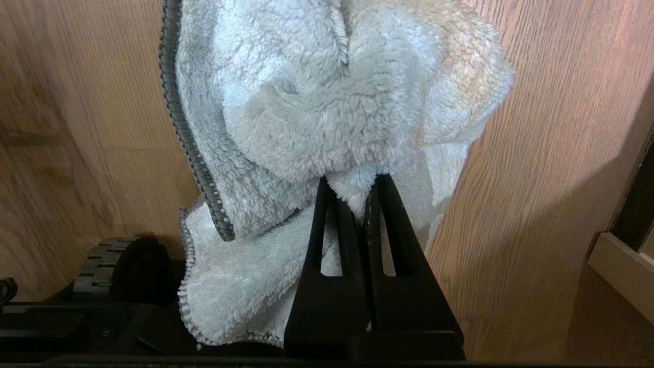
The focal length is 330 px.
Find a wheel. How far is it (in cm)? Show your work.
Position in the image: (125, 274)
Edge pixels: (82, 267), (171, 272)
Apparent span = √((171 − 82)² + (272 − 267)²) = 89 px
Physical span ≈ 12.8 cm
Distance from the camera = focal length × physical span ÷ apparent span = 330 × 12.8 ÷ 89 = 47.5 cm
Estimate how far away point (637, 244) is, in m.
0.47
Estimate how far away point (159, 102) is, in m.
0.43
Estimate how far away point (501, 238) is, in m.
0.50
